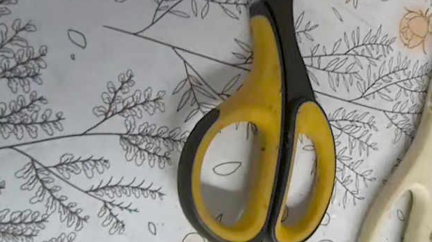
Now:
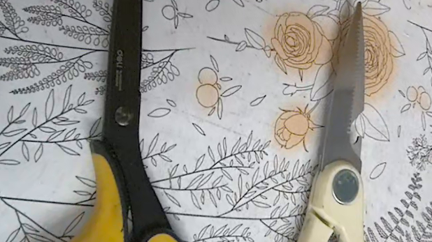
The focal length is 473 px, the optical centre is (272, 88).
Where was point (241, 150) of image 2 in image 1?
[371, 41]
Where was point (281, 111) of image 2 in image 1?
[406, 10]
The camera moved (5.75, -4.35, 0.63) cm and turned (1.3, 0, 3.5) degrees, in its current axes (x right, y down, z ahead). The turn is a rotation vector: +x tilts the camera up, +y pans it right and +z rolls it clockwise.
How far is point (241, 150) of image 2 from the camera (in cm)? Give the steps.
In image 1: (371, 41)
Lens distortion: small
Corrected for the turn = (371, 41) rotated by (-1.3, 0, -3.5) degrees = (368, 46)
Parallax in x = 368 - 241 = 127 px
Pixels from centre = 368 - 272 = 96 px
Depth = (focal length * move right - pixels from centre * move ahead) / parallax = (473 * 5.75 - 96 * 0.63) / 127 = (2719.75 - 60.48) / 127 = 2659.27 / 127 = 20.9 cm
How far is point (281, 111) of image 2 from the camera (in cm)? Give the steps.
In image 1: (406, 10)
Lens distortion: small
Corrected for the turn = (406, 10) rotated by (-1.3, 0, -3.5) degrees = (401, 13)
Parallax in x = 401 - 281 = 120 px
Pixels from centre = 401 - 272 = 129 px
Depth = (focal length * move right - pixels from centre * move ahead) / parallax = (473 * 5.75 - 129 * 0.63) / 120 = (2719.75 - 81.27) / 120 = 2638.48 / 120 = 22.0 cm
